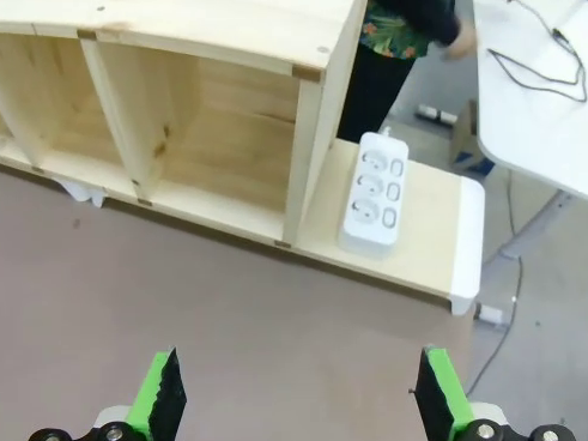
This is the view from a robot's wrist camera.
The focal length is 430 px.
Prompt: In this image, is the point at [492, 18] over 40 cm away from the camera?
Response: yes

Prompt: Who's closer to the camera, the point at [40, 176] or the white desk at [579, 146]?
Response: point at [40, 176]

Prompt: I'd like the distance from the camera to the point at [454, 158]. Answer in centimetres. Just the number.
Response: 183.0

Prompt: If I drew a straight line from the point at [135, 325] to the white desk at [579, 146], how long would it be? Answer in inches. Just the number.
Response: 36.2

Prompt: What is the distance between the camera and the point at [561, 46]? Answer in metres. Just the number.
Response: 1.020

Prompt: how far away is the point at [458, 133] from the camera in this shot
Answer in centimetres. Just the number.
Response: 186.0

